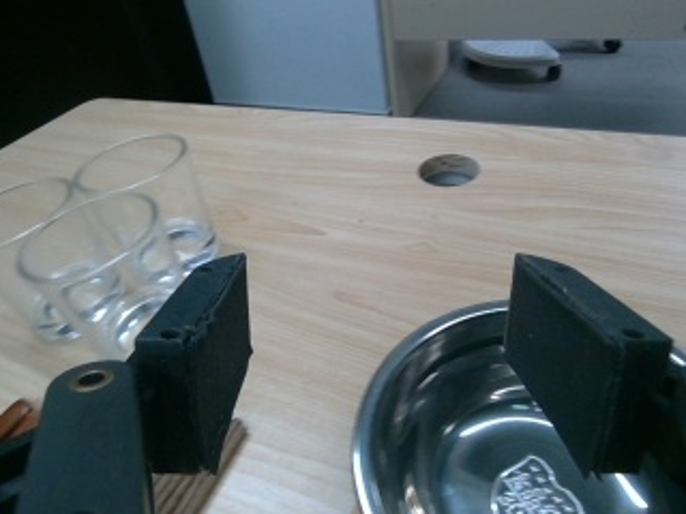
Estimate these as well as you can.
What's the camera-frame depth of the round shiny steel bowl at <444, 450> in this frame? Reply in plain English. 8.1 inches from the camera.
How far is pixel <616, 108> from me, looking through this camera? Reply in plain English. I'd estimate 60.9 inches.
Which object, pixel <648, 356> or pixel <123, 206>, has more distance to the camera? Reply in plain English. pixel <123, 206>
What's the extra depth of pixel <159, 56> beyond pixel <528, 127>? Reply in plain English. Pixel <159, 56> is farther by 43.9 inches.
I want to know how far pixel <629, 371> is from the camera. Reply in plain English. About 2.6 inches from the camera.
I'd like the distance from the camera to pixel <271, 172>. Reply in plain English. It's roughly 16.8 inches from the lens.
